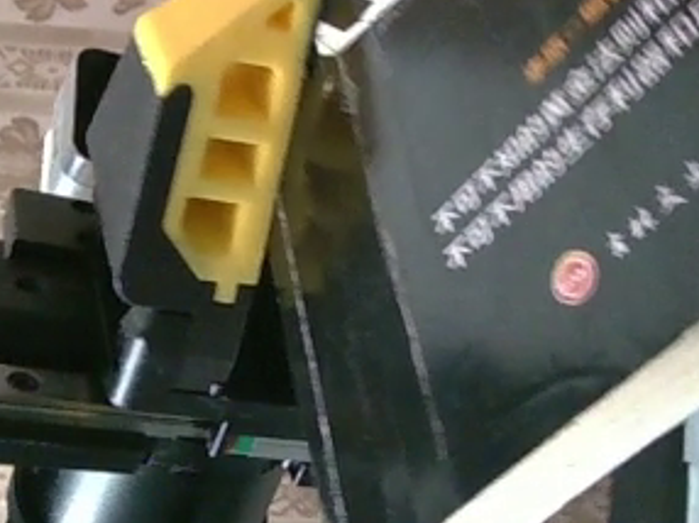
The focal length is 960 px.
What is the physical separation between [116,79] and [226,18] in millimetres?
30

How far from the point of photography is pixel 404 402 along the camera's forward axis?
0.468 feet

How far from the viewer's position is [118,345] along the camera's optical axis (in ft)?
0.577

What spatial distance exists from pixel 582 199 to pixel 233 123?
0.230 ft

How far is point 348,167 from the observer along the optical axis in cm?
16.5

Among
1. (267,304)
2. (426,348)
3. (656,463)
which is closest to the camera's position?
(426,348)

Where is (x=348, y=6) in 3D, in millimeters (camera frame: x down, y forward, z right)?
(-46, 168, 0)

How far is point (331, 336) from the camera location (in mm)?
163

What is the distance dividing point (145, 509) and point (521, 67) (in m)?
0.121

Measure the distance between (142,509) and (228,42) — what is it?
0.319 ft

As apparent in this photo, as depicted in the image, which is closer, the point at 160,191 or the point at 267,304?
the point at 160,191

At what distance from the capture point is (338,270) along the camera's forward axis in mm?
163

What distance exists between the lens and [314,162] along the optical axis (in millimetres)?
174

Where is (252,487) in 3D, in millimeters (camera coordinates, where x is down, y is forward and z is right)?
(47, 206, -20)

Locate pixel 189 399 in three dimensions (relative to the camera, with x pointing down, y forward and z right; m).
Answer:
(0.025, 0.179, -0.030)

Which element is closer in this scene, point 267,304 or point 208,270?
point 208,270

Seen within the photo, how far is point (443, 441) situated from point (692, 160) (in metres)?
0.052

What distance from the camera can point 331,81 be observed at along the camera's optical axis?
0.561 ft

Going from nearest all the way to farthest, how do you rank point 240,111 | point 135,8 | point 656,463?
point 240,111, point 656,463, point 135,8

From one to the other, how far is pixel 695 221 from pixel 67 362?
12.5 cm

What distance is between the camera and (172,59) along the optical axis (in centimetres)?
16.1

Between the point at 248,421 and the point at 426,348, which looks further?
the point at 248,421

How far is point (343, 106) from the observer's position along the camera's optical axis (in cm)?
16.7
